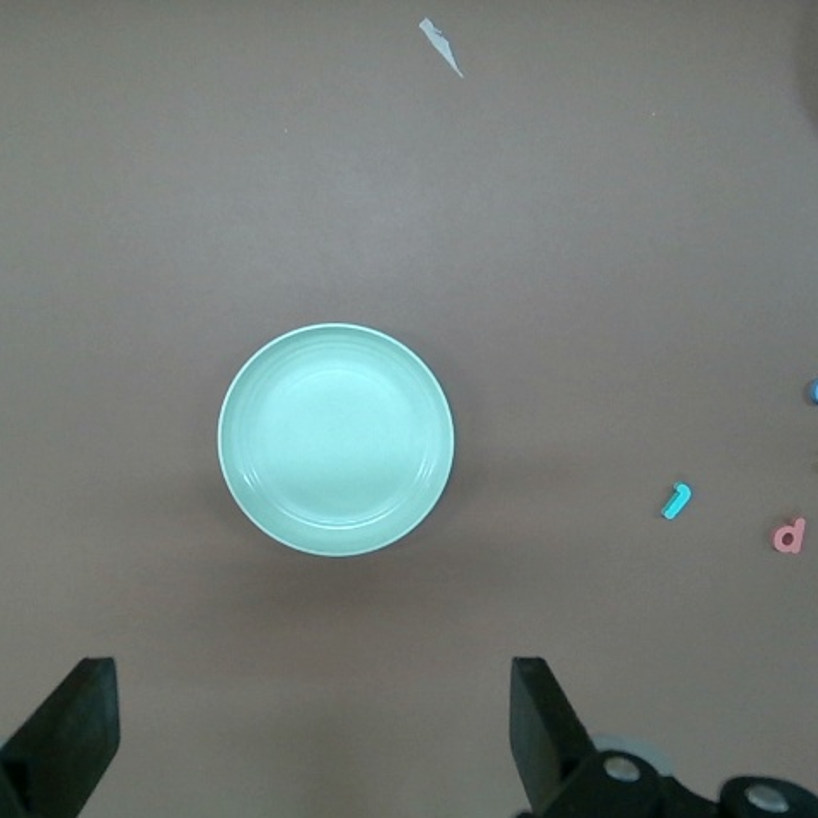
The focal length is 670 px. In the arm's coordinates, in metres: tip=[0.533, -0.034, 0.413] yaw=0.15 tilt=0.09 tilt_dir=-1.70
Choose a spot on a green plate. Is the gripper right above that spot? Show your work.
Green plate: pixel (335, 421)
Where the gripper would land: (357, 409)
Gap right in the picture ≈ -0.019 m
Gap up in the picture ≈ -0.010 m
Picture right, in the arm's axes = (cos(yaw), sin(yaw)) = (cos(0.15), sin(0.15)) = (0.989, 0.149)
Picture up, in the arm's axes = (-sin(yaw), cos(yaw)) = (-0.149, 0.989)
Move = gap right × picture right + gap up × picture up = -0.019 × (0.989, 0.149) + (-0.010) × (-0.149, 0.989) = (-0.017, -0.013) m
Target = tip + move = (0.533, -0.034) + (-0.017, -0.013) = (0.516, -0.047) m
Length of the move = √((-0.017)² + (-0.013)²) = 0.021 m
Lined up (within 0.02 m)? 0.021 ≥ 0.02, so no
